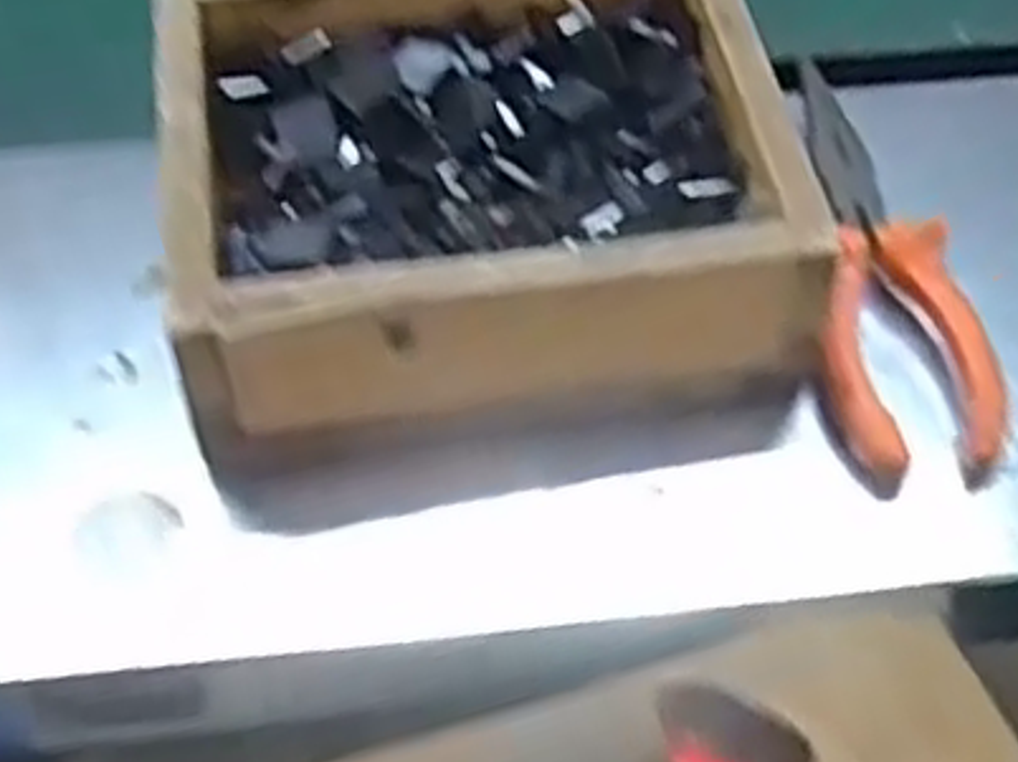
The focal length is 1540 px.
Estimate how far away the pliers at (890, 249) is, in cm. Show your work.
Edges: (827, 81), (857, 469)
True size across the view ≈ 12.1 cm
Apparent size = √((857 - 827)² + (469 - 81)²) = 389 px
Depth = focal length × true size / apparent size = 1540 × 12.1 / 389 = 47.9 cm
